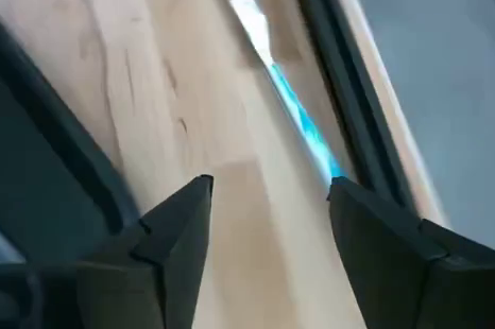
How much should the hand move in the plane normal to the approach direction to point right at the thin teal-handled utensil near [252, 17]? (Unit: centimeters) 0.6 to the left, 4.8 up
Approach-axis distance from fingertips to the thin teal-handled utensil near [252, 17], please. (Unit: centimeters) 14.7
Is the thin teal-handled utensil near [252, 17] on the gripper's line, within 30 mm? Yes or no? no
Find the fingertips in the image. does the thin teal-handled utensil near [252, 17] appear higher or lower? higher
